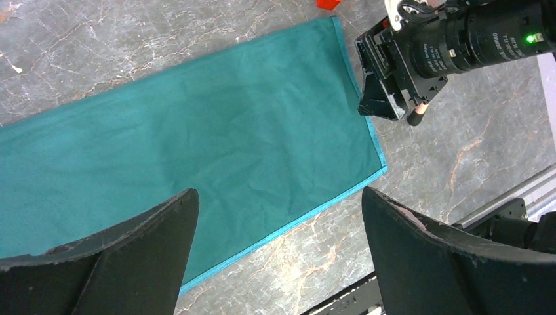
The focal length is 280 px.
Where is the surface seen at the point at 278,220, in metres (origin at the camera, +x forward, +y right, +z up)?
(0.370, -0.005, -0.080)

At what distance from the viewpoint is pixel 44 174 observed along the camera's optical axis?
27.8 centimetres

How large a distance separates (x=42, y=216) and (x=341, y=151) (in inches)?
14.01

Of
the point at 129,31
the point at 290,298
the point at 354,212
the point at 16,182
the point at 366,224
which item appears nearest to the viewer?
the point at 366,224

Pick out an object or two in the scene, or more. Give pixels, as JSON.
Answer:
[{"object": "red cube", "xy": [328, 3]}]

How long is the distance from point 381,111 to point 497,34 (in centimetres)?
14.0

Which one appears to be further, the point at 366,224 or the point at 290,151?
the point at 290,151

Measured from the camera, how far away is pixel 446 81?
311 mm

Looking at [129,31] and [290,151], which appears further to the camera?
[290,151]

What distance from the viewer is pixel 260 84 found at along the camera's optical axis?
36.4 cm

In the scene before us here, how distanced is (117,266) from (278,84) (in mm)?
326

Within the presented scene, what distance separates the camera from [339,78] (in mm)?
410

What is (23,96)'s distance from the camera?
273 mm

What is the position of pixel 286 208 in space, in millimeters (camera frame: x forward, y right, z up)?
(374, 5, -66)

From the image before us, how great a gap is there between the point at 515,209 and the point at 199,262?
1.964 feet

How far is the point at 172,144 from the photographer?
32.3 centimetres

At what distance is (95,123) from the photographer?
295 mm

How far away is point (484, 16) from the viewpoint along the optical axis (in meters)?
0.22
